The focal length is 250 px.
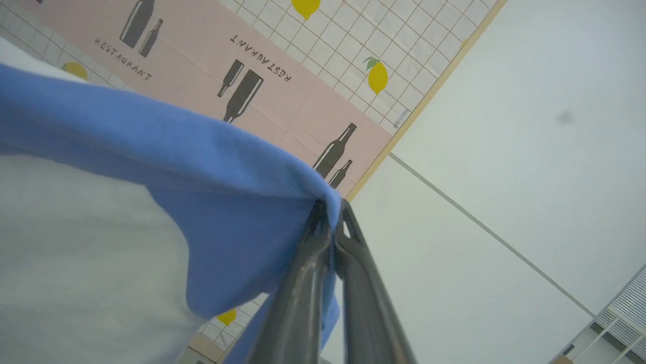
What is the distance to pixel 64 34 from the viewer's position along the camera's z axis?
0.602 meters

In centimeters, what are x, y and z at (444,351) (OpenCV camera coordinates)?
(48.3, 67.7, 97.5)

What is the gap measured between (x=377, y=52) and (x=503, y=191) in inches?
25.60

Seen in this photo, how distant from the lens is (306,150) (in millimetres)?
657

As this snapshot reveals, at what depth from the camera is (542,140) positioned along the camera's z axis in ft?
2.668

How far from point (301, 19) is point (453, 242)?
0.852 meters

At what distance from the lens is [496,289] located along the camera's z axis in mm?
923

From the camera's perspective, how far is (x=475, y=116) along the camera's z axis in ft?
2.621

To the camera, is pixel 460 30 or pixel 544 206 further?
pixel 544 206

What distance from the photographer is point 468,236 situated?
0.882m

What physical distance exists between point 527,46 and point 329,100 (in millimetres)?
671

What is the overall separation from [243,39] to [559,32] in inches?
37.75

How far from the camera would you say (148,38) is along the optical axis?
60.3 cm

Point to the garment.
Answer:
[217, 202]

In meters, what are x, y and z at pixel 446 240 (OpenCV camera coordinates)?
(0.440, 0.210, 0.884)

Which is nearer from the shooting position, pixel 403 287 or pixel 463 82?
pixel 463 82

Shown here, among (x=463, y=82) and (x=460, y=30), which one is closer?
(x=460, y=30)

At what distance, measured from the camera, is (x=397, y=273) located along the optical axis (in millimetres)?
909
